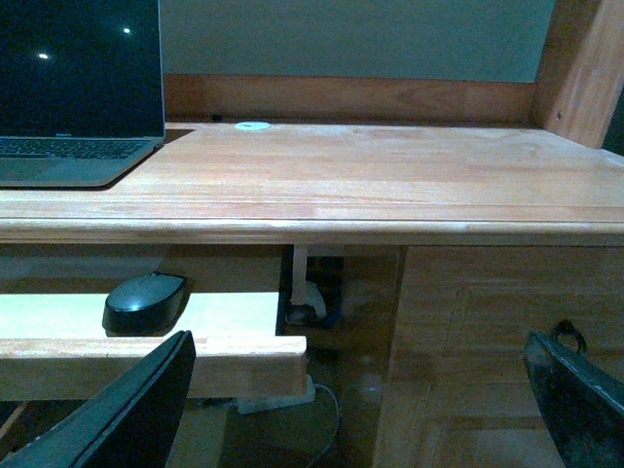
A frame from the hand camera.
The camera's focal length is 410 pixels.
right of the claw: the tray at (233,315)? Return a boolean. false
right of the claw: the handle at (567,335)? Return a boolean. true
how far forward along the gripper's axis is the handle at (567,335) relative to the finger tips Something like 10.5 in.
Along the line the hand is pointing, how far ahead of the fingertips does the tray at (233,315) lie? I'd say 8.4 in.
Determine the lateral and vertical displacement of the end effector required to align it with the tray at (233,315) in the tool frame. The alignment correction needed for the tray at (233,315) in gripper coordinates is 3.3 in to the left and 6.5 in down.
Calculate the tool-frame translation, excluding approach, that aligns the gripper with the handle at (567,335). The gripper should go 10.5 in to the right and 9.2 in down.
